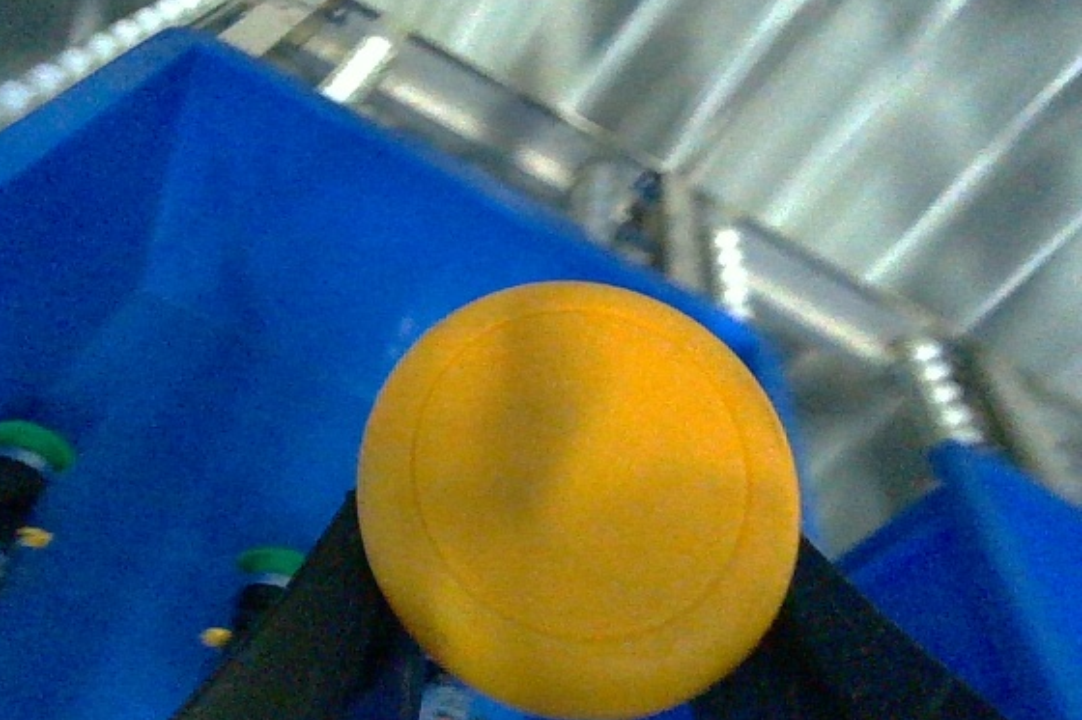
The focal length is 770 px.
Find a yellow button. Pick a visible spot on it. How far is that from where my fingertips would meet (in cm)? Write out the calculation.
Where the fingertips would meet: at (531, 443), depth ~ 10.2 cm
Yellow button: at (582, 464), depth ~ 6.8 cm
Forward = object depth - fingertip depth = 6.8 - 10.2 = -3.4 cm
Right of the fingertips ~ 0.2 cm
Down from the fingertips ~ -0.5 cm
Distance = sqrt(forward**2 + right**2 + down**2) = sqrt((-3.4)**2 + 0.2**2 + (-0.5)**2) = 3.4 cm
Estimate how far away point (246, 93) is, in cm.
37.9
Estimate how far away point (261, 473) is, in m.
0.399
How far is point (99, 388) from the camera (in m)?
0.389
